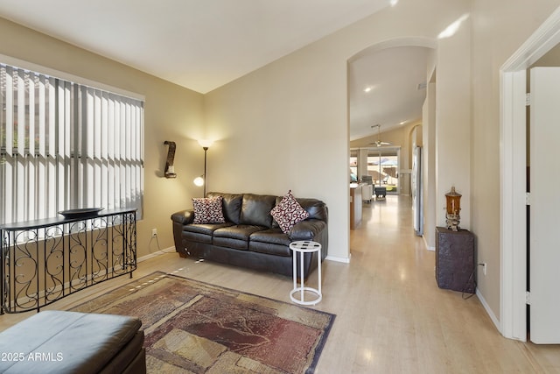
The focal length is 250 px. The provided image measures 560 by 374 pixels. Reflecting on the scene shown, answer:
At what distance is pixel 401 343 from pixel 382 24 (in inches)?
142

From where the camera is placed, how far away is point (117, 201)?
3363 millimetres

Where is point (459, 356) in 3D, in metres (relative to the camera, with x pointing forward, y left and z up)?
(1.71, -1.24, -1.16)

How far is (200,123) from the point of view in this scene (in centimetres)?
465

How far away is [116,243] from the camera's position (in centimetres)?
332

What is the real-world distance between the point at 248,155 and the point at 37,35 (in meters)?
2.81

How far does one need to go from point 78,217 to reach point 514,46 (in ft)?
13.2

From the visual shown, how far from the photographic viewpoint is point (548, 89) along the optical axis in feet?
5.75

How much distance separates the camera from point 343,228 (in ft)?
11.7

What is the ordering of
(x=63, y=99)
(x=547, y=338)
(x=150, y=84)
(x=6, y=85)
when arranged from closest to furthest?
(x=547, y=338)
(x=6, y=85)
(x=63, y=99)
(x=150, y=84)

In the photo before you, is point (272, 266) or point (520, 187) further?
point (272, 266)

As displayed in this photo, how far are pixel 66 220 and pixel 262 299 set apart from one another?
209cm

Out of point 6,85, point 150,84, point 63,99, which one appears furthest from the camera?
point 150,84

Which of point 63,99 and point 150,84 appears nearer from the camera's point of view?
point 63,99

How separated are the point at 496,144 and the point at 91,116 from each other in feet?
14.0

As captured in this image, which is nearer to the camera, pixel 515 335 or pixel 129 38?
pixel 515 335

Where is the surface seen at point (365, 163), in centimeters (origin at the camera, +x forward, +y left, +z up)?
(1248, -428, 119)

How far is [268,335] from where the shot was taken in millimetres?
1943

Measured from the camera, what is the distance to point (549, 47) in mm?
1528

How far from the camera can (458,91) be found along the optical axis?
285 centimetres

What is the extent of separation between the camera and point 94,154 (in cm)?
310

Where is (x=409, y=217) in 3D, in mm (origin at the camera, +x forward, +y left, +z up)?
(6812, -3538, -840)

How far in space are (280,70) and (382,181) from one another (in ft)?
33.5
